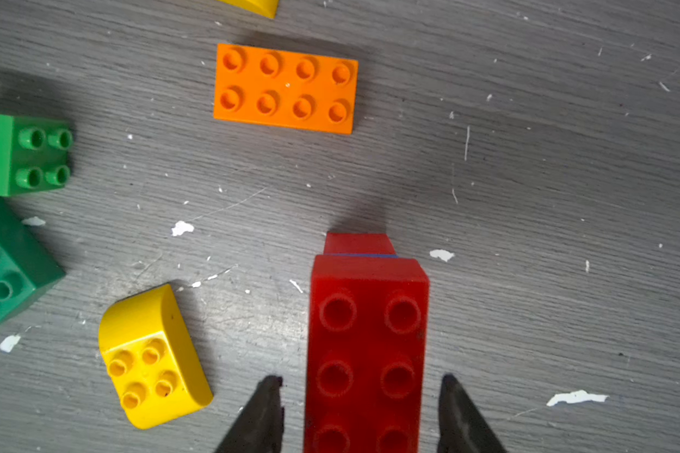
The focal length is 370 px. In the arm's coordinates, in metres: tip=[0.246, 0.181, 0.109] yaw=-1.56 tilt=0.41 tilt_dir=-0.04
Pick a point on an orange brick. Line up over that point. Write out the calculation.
Orange brick: at (282, 89)
Where the gripper would land: (368, 392)
Offset right in the image ~ -0.038 m
Offset up in the image ~ 0.085 m
Image right, in the arm's axes = (cos(yaw), sin(yaw)) = (cos(-1.56), sin(-1.56)) = (0.011, -1.000)
Image up, in the arm's axes = (-sin(yaw), cos(yaw)) = (1.000, 0.011)
Move = offset right * image right + offset up * image up = -0.038 * (0.011, -1.000) + 0.085 * (1.000, 0.011) = (0.085, 0.039) m
Goal = tip + move = (0.246, 0.181) + (0.085, 0.039) = (0.331, 0.220) m
Distance to move = sqrt(0.085**2 + 0.039**2) = 0.094 m
Already lined up (within 0.02 m)? 0.094 >= 0.02, so no
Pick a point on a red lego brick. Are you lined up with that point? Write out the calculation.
Red lego brick: at (369, 295)
Where the gripper would land: (368, 392)
Offset right in the image ~ -0.001 m
Offset up in the image ~ 0.026 m
Image right, in the arm's axes = (cos(yaw), sin(yaw)) = (cos(-1.56), sin(-1.56)) = (0.011, -1.000)
Image up, in the arm's axes = (-sin(yaw), cos(yaw)) = (1.000, 0.011)
Move = offset right * image right + offset up * image up = -0.001 * (0.011, -1.000) + 0.026 * (1.000, 0.011) = (0.026, 0.001) m
Goal = tip + move = (0.246, 0.181) + (0.026, 0.001) = (0.272, 0.182) m
Distance to move = sqrt(0.026**2 + 0.001**2) = 0.026 m
Lined up (within 0.02 m)? 0.026 >= 0.02, so no
